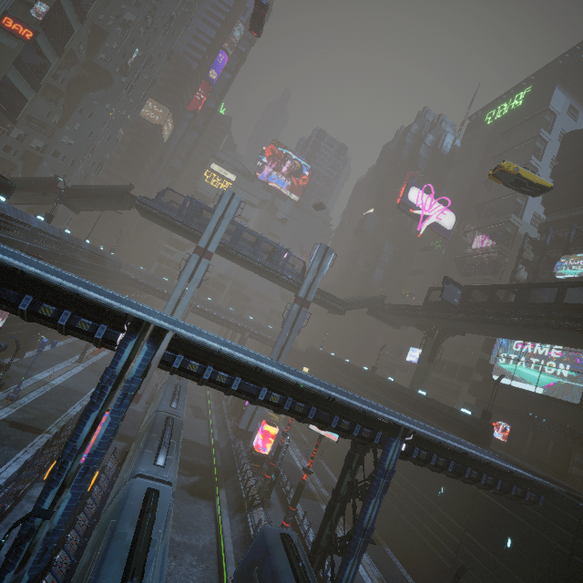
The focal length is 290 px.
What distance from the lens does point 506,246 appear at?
166 ft

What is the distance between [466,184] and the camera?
2547 inches

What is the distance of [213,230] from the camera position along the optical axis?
120 feet

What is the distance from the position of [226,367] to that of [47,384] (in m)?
26.6

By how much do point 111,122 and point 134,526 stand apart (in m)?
64.8

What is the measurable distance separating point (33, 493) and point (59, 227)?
53628 millimetres

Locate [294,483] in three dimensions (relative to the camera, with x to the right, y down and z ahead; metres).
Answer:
(0.34, 20.41, 31.03)

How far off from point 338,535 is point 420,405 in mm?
14715

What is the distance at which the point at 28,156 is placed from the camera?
50156 mm

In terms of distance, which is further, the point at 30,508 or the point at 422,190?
the point at 422,190

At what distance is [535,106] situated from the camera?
187 feet

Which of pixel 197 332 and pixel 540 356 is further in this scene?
pixel 540 356

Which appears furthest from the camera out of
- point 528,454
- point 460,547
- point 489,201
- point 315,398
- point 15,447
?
point 489,201

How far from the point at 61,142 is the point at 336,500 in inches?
2580

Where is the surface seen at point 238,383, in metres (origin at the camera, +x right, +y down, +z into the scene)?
(-2.37, 4.07, 12.95)

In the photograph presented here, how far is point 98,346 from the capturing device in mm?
11758

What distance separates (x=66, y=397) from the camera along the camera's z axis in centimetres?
2761

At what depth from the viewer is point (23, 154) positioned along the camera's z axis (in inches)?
1932

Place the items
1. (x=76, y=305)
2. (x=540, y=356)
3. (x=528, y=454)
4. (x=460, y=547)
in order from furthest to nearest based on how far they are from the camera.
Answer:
(x=540, y=356)
(x=528, y=454)
(x=460, y=547)
(x=76, y=305)

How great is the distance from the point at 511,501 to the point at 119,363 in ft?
87.7

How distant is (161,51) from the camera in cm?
6072

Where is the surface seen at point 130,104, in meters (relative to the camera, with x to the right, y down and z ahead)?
(-32.51, -37.85, 58.94)

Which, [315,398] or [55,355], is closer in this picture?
[315,398]
